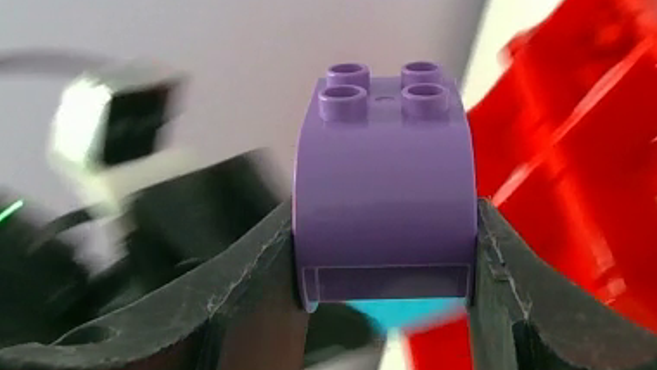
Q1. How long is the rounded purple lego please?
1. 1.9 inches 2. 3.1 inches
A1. 1.

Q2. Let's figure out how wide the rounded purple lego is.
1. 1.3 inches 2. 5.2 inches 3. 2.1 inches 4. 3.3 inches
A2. 1.

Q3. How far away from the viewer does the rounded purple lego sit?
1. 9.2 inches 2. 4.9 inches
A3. 2.

